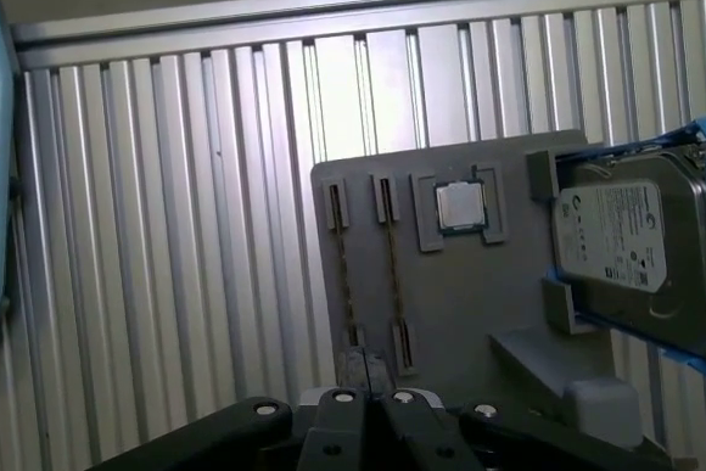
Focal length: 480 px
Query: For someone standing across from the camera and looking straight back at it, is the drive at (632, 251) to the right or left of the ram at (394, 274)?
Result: left
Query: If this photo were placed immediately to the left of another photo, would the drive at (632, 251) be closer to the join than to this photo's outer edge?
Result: yes
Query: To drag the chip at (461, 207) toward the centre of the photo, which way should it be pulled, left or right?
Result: left
